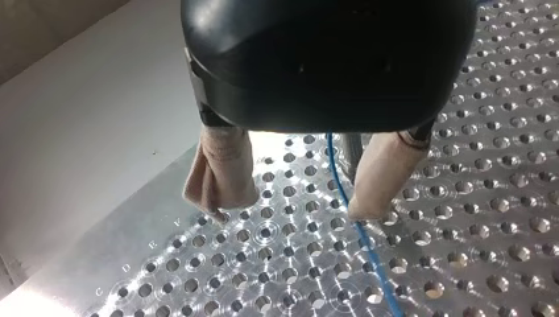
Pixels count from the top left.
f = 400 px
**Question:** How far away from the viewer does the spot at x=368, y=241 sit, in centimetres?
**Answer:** Approximately 21.7 centimetres.

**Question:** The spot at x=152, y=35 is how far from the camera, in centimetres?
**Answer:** Close to 189.5 centimetres.

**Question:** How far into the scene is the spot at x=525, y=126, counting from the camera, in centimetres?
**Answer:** Maybe 23.9 centimetres.

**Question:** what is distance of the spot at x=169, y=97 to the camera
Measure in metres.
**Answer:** The spot at x=169, y=97 sits about 1.545 metres away.

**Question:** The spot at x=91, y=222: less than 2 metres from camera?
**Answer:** yes

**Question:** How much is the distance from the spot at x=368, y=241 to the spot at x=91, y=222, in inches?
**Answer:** I'd say 47.6 inches.

